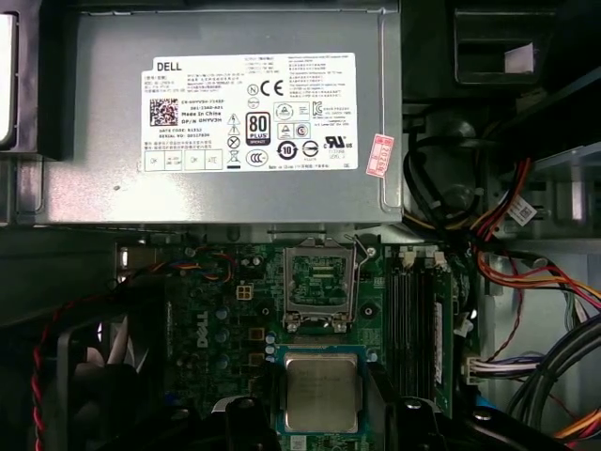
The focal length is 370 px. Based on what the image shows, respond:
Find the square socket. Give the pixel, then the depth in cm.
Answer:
(320, 280), 27.1 cm

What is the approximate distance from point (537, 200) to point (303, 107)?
229mm

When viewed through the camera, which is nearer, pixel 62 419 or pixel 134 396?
pixel 62 419

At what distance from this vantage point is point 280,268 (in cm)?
27.2

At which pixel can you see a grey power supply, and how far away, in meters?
(235, 113), 0.133 meters

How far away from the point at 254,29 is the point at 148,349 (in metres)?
0.175

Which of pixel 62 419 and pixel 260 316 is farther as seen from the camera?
pixel 260 316

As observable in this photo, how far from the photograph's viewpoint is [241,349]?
0.886 ft

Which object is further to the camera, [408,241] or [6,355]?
[408,241]

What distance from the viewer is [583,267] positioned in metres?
0.269

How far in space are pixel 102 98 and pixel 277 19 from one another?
0.069 meters

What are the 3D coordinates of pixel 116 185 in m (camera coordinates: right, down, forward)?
(-0.066, -0.016, 0.132)

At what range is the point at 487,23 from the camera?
0.134 meters

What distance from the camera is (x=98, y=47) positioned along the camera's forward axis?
13.4 cm

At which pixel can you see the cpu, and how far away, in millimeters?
(322,393), 150 millimeters

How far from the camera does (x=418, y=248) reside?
0.875 feet

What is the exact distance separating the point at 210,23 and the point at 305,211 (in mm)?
77

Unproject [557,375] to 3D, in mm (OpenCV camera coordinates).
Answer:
(145, 82, 208)

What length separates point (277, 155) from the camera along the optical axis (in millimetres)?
132

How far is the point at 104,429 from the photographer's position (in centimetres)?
15.8

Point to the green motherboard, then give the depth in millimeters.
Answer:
[215, 311], 270 millimeters
